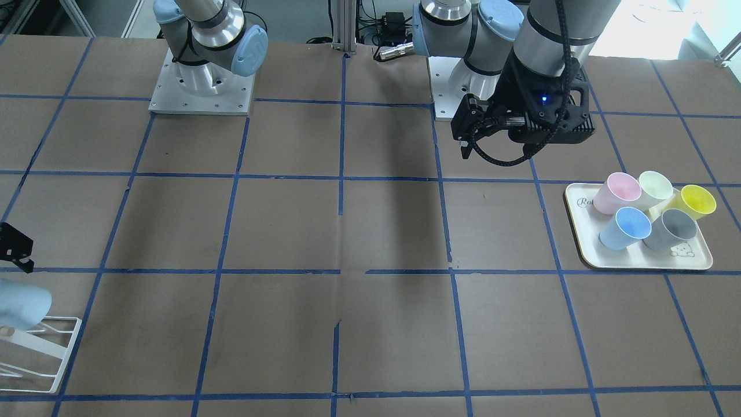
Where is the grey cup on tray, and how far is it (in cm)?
(672, 226), 88.8 cm
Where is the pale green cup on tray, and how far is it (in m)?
(655, 188), 0.937 m
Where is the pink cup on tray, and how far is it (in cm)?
(620, 188), 93.6 cm
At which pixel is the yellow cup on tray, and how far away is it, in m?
(693, 199), 0.923 m
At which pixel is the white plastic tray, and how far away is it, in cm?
(694, 252), 90.9 cm
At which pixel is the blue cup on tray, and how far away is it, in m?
(629, 226), 0.895 m
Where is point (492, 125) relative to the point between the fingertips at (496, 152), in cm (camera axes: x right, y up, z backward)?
-2.8, 2.2, 7.4
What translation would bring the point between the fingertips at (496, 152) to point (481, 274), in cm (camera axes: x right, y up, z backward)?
5.7, -22.0, -28.5
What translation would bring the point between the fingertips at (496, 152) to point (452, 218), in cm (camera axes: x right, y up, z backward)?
0.7, -10.1, -35.2
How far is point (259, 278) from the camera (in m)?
0.84
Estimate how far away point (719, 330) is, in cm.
82.9
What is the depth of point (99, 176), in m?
0.94
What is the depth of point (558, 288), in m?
0.86
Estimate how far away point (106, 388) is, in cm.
71.8
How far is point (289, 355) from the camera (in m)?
0.77
